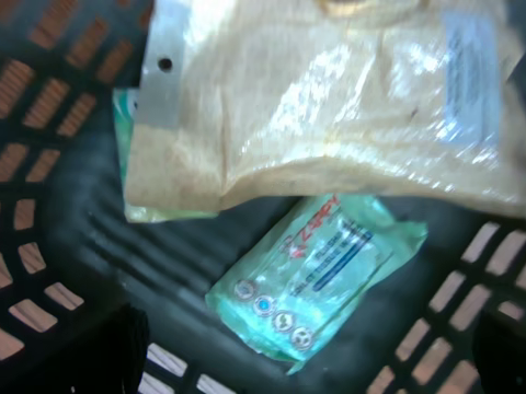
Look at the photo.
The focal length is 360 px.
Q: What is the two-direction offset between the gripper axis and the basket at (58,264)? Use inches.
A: Left 5.7 inches / down 2.1 inches.
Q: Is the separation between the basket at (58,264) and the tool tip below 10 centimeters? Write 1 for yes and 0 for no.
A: 0
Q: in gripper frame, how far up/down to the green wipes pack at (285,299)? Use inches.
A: Down 3.0 inches.
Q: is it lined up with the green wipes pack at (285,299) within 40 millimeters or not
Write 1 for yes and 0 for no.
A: 0
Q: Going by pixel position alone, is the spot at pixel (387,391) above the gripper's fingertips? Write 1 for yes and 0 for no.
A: 0.
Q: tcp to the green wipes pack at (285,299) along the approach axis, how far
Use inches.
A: Approx. 3.7 inches.
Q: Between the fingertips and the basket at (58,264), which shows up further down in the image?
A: The fingertips.
